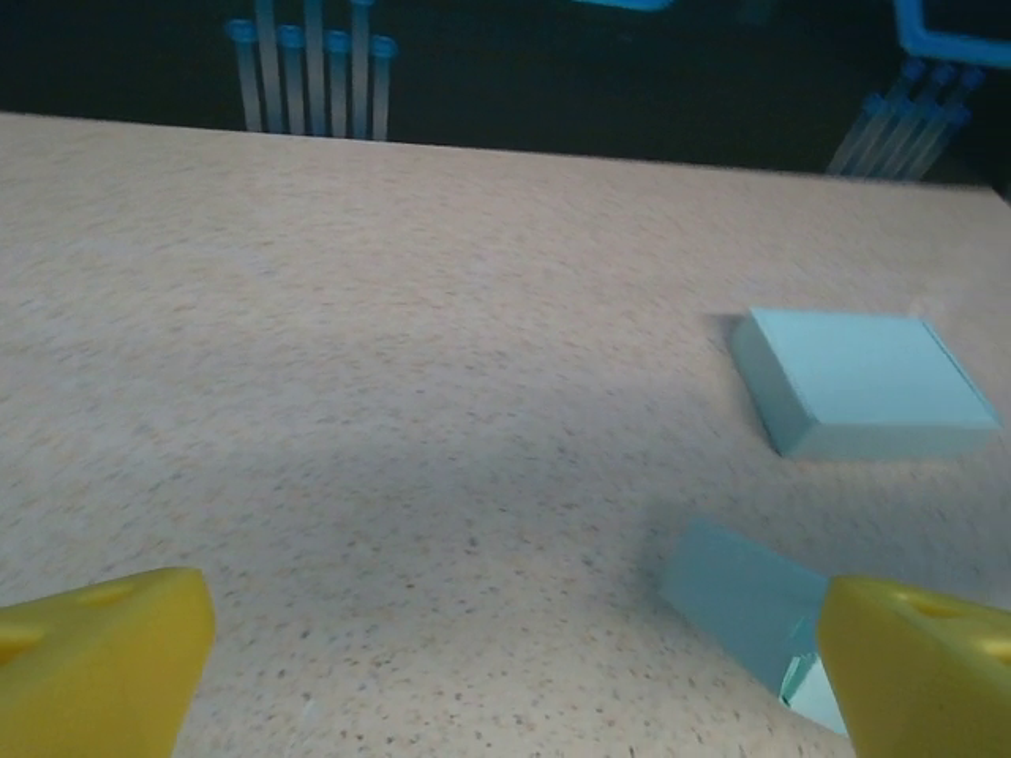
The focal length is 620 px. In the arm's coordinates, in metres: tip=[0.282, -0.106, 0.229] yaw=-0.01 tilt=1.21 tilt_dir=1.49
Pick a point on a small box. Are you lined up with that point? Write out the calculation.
Small box: pixel (844, 386)
Where the gripper would land if lowered straight down: below the picture
Offset right in the picture: about 0.258 m
Offset up in the picture: about 0.237 m
Picture right, in the arm's axes = (cos(yaw), sin(yaw)) = (cos(-0.01), sin(-0.01)) = (1.000, -0.010)
Picture up, in the arm's axes = (-sin(yaw), cos(yaw)) = (0.010, 1.000)
Move = offset right * picture right + offset up * picture up = 0.258 * (1.000, -0.010) + 0.237 * (0.010, 1.000) = (0.260, 0.234) m
Target = tip + move = (0.282, -0.106) + (0.260, 0.234) = (0.542, 0.128) m
Length of the move = sqrt(0.260^2 + 0.234^2) = 0.350 m
Lined up (within 0.02 m)? 0.350 >= 0.02, so no
